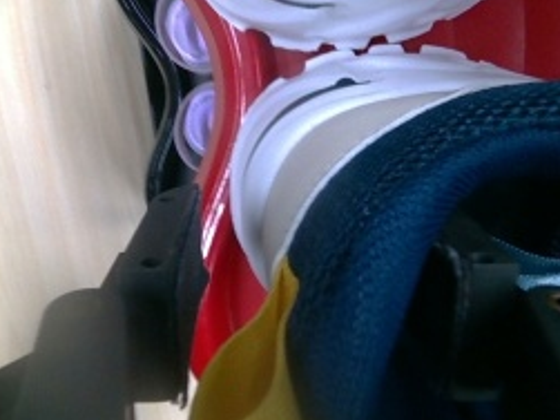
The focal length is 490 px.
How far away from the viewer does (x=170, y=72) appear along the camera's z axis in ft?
1.090

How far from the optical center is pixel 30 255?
0.439 m

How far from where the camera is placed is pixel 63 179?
1.419ft

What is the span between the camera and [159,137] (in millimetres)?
343

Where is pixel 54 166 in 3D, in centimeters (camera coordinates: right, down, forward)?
(-20.5, -4.0, 42.8)

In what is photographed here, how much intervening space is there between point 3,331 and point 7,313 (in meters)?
0.019

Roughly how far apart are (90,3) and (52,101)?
0.092 meters

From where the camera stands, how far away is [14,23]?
1.291ft

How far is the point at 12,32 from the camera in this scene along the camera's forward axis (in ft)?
1.295

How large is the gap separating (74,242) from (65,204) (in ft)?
0.122

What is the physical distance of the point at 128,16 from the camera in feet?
1.066

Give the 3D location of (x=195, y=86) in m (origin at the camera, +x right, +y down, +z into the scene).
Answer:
(-0.058, -0.084, 0.324)

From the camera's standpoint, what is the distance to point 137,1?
1.051 ft

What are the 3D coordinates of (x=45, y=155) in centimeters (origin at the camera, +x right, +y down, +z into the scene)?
(-21.2, -4.9, 42.4)

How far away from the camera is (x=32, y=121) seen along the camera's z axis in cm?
41.4
